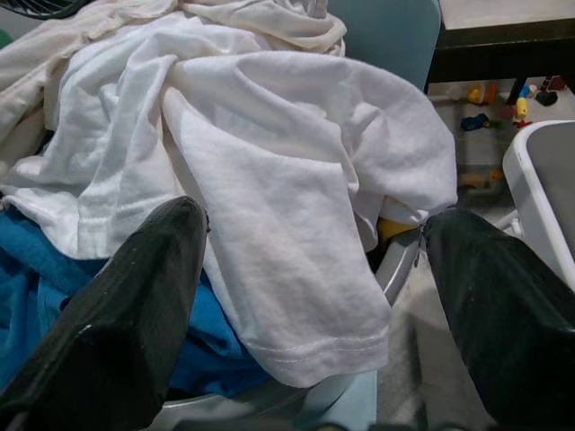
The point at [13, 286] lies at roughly one hundred seventy-three millimetres from the camera.
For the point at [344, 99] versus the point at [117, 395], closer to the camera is the point at [117, 395].
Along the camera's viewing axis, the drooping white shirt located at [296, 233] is one hundred thirty-seven millimetres out.
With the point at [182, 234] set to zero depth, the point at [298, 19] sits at ninety-seven millimetres.
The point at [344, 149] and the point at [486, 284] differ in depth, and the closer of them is the point at [486, 284].
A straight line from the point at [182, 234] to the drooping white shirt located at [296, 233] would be sixty millimetres long.
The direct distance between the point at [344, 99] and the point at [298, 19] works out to fifty-six millimetres.
